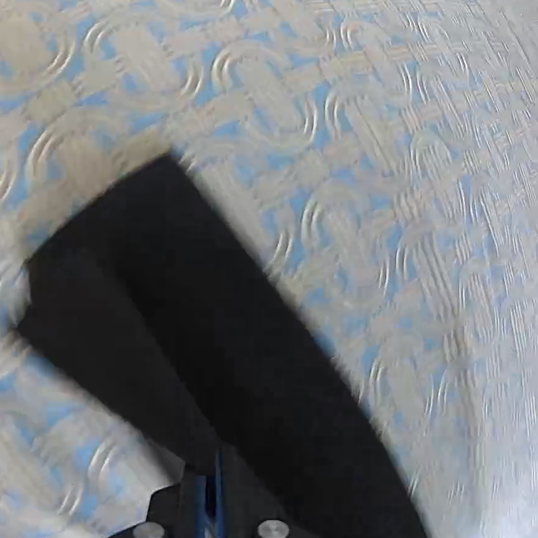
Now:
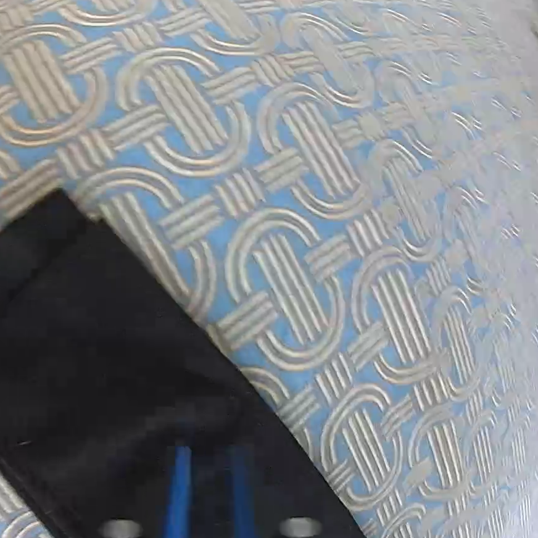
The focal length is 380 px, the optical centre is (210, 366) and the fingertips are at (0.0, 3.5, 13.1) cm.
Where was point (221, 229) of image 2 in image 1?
[297, 195]
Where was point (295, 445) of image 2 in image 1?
[344, 385]
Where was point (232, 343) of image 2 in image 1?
[303, 290]
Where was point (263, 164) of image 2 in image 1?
[329, 145]
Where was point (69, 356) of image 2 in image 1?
[161, 295]
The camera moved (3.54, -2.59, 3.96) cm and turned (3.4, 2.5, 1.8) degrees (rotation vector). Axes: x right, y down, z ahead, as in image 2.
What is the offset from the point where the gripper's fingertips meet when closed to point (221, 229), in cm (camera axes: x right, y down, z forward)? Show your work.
In image 1: (297, 195)
Lens distortion: too large to triangulate
Estimated depth: about 17.8 cm
Right of the camera: about 0.5 cm
Down from the camera: about -6.7 cm
Offset = (right, down, depth) - fingertips = (0.5, -6.7, 17.8) - (0.0, 3.5, 13.1) = (0.5, -10.2, 4.7) cm
Between the fingers? no
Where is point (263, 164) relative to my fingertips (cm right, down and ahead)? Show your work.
In image 1: (329, 145)
Lens distortion: too large to triangulate
Estimated depth: about 17.8 cm
Right of the camera: about 2.8 cm
Down from the camera: about -10.6 cm
Offset = (right, down, depth) - fingertips = (2.8, -10.6, 17.8) - (0.0, 3.5, 13.1) = (2.8, -14.1, 4.7) cm
Between the fingers? no
